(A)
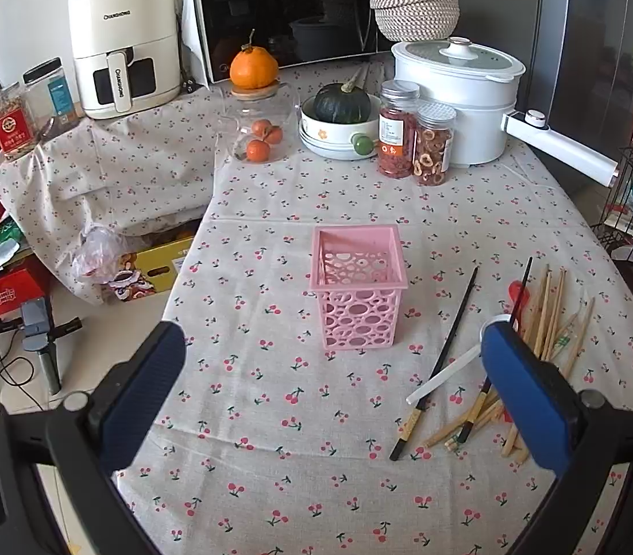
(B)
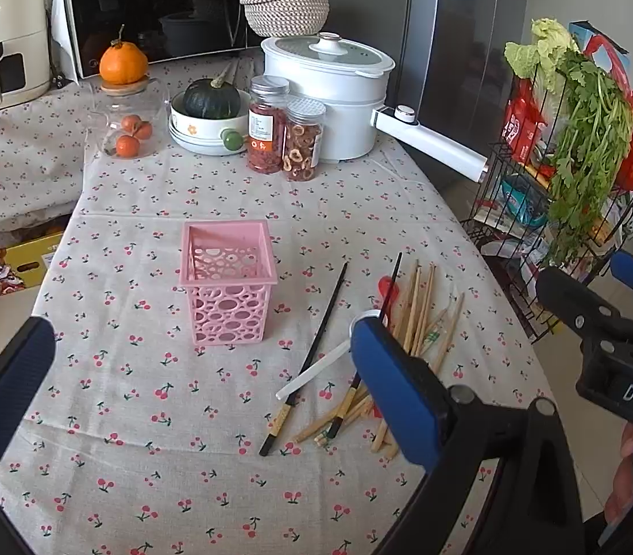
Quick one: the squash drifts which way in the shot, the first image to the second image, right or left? left
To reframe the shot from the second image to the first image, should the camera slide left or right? left
